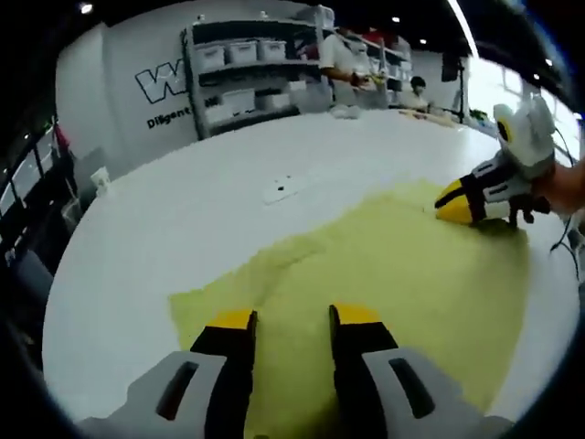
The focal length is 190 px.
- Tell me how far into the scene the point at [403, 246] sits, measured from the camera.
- Around 15.6 cm.
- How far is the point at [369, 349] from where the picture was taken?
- Around 6.2 cm.
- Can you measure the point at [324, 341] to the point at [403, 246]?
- Around 10.9 cm.
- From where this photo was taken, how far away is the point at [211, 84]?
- Around 174.7 cm.
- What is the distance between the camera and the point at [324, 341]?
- Around 10.0 cm.
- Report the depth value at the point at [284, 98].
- Around 189.3 cm.
